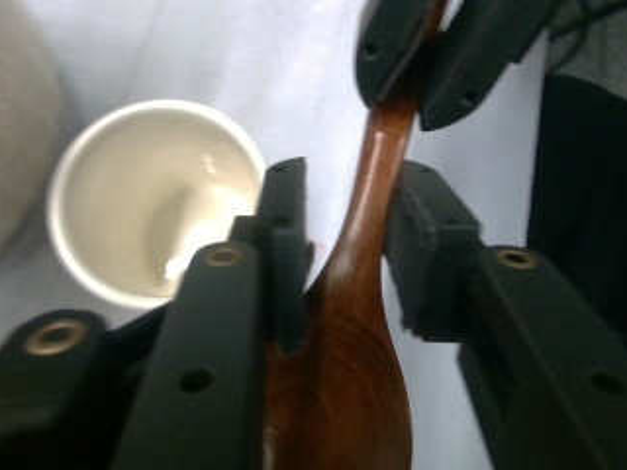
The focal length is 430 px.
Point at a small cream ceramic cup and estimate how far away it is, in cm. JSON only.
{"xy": [151, 196], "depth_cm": 16.8}
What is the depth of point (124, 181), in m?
0.14
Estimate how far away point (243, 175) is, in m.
0.15
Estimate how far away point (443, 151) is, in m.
0.21
